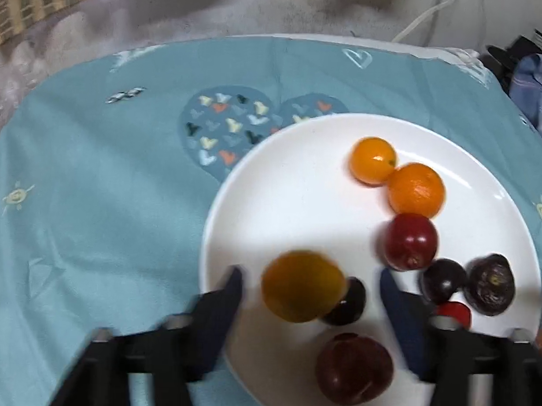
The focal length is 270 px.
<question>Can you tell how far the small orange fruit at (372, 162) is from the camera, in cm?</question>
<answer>20.1</answer>
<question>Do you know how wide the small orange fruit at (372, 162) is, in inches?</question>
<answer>1.4</answer>
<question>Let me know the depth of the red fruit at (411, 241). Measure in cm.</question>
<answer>15.9</answer>
